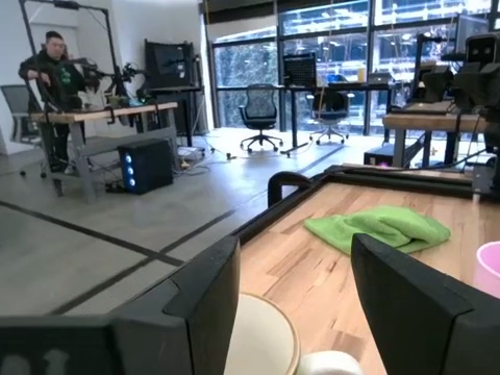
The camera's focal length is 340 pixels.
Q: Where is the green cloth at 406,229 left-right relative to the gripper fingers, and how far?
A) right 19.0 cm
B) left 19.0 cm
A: A)
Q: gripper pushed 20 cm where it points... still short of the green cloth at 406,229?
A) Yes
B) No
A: A)
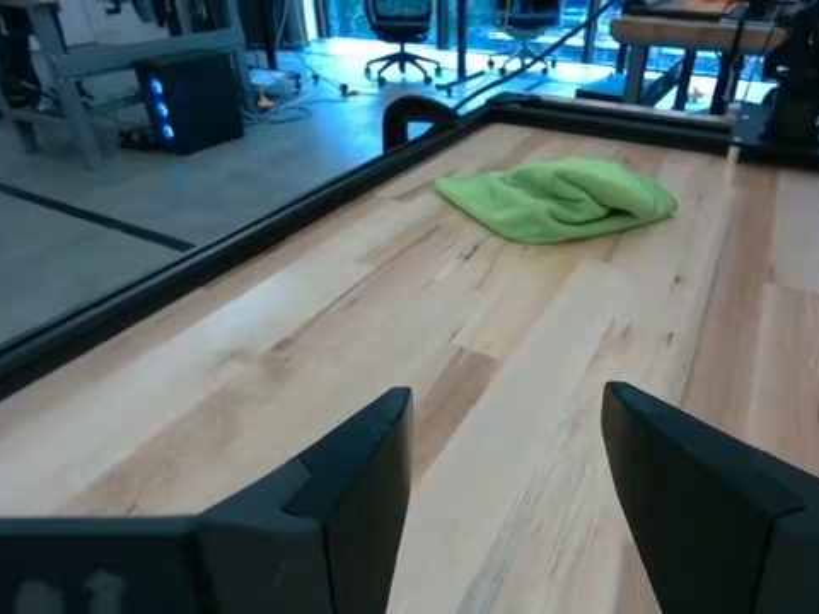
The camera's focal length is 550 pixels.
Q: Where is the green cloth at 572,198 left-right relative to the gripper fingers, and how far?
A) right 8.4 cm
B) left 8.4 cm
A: A)
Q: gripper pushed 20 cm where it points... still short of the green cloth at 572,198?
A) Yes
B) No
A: A)
